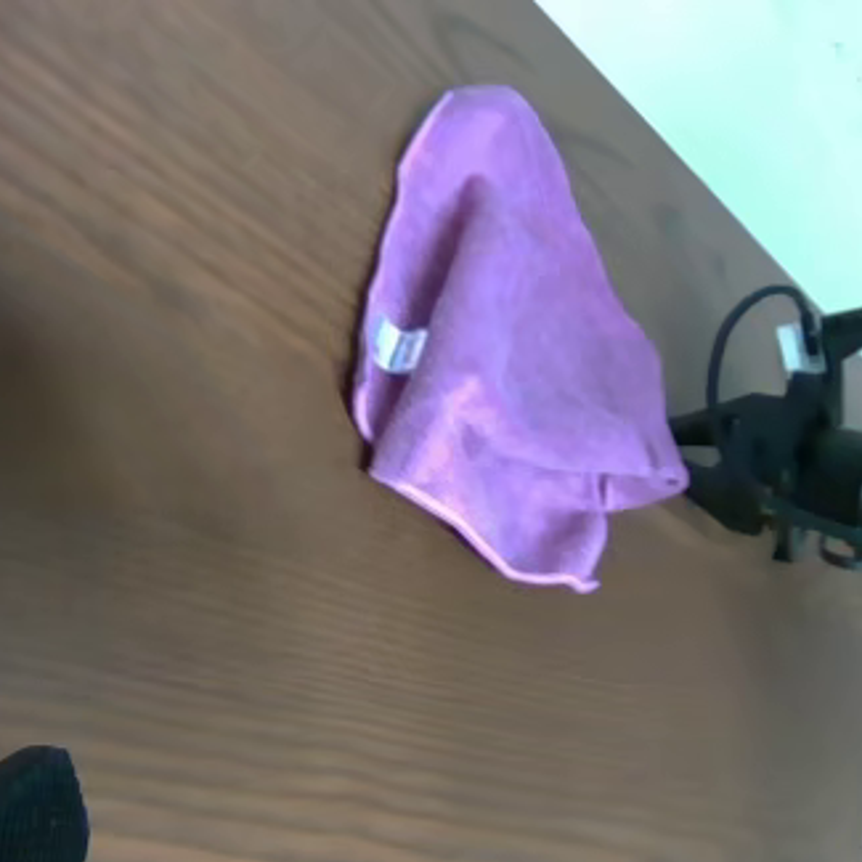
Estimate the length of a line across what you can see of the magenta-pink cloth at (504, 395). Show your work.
Physical size: about 21.0 cm
Endpoints: (398, 180), (593, 574)
Apparent size = sqrt((593 - 398)^2 + (574 - 180)^2) = 440 px
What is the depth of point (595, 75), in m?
0.613
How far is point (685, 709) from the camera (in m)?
0.490
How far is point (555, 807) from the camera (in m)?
0.381
